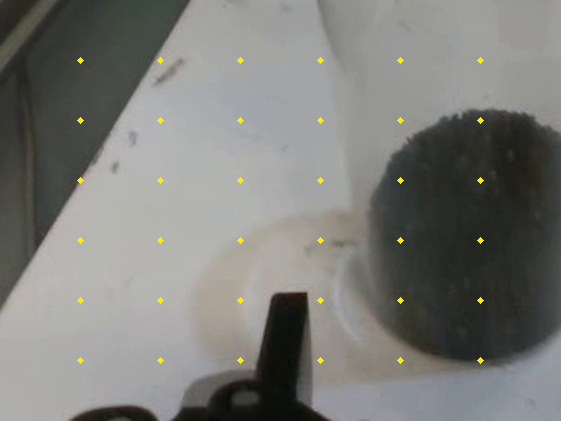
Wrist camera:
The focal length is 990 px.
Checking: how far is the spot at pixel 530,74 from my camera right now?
8.5 inches
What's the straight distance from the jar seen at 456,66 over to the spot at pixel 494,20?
0.5 inches
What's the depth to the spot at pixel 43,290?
13.0 inches
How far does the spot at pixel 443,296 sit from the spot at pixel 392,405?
1.4 inches
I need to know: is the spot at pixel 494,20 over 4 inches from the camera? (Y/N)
Y
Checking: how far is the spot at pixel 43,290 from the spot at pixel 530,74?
7.2 inches
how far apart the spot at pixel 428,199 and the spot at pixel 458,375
2.6 inches
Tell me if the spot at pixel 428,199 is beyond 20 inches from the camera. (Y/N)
N
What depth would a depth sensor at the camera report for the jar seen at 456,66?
8.3 inches
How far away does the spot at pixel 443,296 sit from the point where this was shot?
10.5 inches
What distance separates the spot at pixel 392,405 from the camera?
11.0 inches
